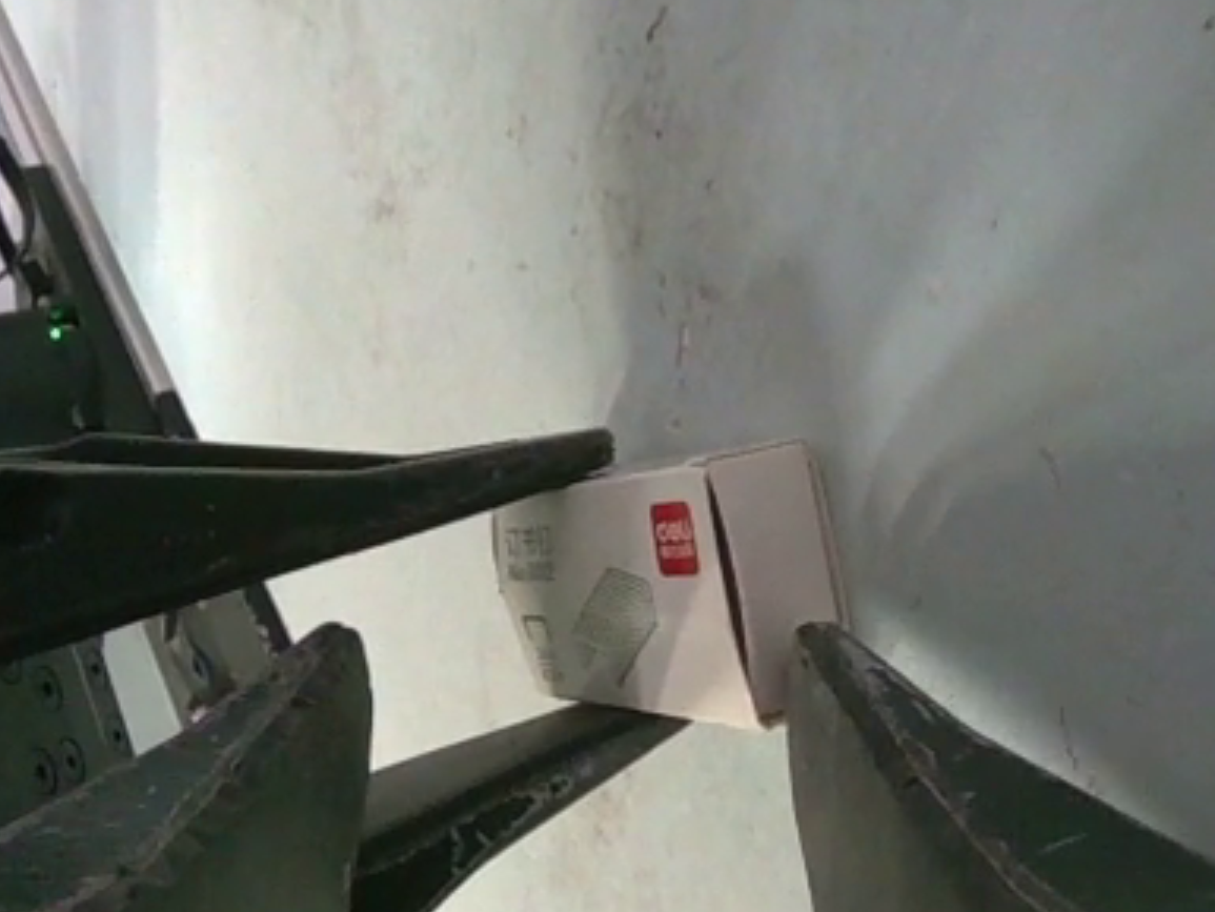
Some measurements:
[request] Can I get the width of the small white cardboard box located at (664,566)? In centimeters, please. Tell me briefly.
[reply] 3.0 cm
